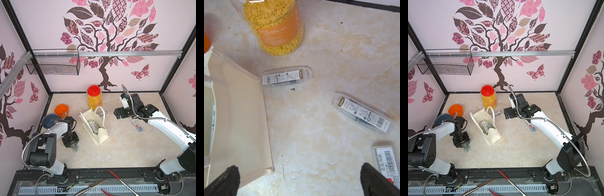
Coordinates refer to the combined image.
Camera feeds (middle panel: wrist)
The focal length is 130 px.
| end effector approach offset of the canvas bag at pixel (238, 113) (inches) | 5.7 |
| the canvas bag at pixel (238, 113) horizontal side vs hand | left |
